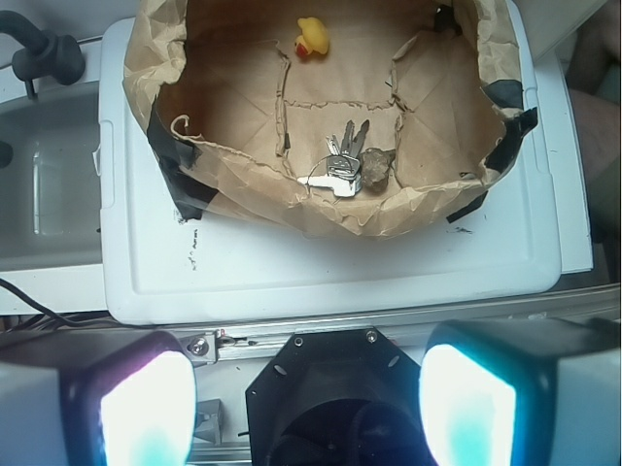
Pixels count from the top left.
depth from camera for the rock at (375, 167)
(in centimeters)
Its depth is about 26.1 centimeters.
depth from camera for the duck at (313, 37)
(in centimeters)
Its depth is about 27.2 centimeters.
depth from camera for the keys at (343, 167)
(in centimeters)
Its depth is about 28.0 centimeters.
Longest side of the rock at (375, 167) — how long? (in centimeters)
Somewhere around 3.8 centimeters.
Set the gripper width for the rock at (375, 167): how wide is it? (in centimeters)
I'd estimate 2.2 centimeters.
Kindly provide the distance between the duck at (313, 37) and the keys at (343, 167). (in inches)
The distance is about 4.6 inches.
